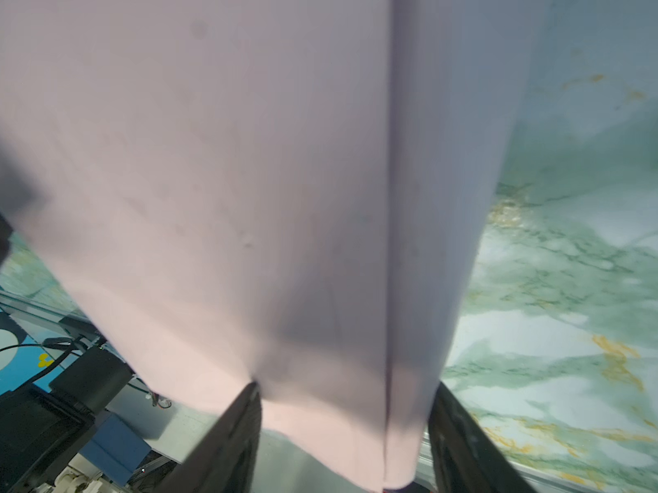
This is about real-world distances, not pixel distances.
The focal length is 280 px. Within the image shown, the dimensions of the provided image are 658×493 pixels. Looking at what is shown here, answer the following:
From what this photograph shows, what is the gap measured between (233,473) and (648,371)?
185 mm

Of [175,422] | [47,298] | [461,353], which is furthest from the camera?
[175,422]

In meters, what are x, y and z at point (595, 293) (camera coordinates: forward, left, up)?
(0.117, -0.116, -0.019)

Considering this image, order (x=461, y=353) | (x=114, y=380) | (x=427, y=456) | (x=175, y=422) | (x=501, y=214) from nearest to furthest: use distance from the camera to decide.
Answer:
(x=501, y=214), (x=461, y=353), (x=427, y=456), (x=114, y=380), (x=175, y=422)

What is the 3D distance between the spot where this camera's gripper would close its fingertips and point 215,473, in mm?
43

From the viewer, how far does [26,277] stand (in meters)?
0.374

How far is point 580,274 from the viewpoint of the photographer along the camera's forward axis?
0.377ft

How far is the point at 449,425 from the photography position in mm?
74

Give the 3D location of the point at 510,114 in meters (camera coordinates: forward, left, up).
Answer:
(0.094, -0.064, 0.043)

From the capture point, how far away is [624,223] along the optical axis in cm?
10.0

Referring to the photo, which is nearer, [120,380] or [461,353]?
[461,353]

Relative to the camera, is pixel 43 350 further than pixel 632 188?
Yes

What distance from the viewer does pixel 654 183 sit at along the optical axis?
0.091 metres

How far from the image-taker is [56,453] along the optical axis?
0.288m

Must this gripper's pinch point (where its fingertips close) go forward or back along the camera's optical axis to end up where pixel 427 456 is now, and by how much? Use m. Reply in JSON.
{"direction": "forward", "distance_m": 0.148}

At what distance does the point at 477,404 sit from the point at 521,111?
169mm

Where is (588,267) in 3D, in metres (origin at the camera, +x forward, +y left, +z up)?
(0.112, -0.108, -0.008)

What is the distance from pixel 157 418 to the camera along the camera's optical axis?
1.702ft

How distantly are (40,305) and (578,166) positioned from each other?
1.985 feet

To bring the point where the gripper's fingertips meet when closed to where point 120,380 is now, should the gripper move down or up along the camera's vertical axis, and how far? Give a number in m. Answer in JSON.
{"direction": "down", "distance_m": 0.107}

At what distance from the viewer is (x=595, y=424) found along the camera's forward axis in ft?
0.510

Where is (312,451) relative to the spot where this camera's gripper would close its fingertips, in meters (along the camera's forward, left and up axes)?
(0.027, 0.010, -0.035)

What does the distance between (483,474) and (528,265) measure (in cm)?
9.1

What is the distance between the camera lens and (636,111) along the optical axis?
0.272 feet

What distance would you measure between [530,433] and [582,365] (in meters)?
0.070

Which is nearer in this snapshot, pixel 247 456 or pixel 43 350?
pixel 247 456

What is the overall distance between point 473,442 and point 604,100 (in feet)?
0.341
